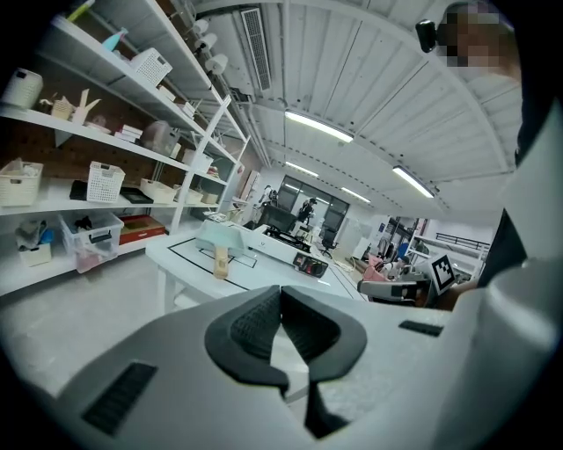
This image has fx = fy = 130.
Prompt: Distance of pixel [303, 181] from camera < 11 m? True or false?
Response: True

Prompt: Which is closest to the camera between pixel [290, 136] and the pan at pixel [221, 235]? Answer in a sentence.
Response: The pan at pixel [221, 235] is closer.

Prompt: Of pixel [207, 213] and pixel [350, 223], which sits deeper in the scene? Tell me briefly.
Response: Probably pixel [350, 223].

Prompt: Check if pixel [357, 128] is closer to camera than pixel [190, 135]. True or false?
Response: False

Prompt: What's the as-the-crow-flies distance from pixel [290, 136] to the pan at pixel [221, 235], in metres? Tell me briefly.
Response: Looks like 3.61 m.

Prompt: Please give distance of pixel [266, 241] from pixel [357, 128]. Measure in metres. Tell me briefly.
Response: approx 2.71 m

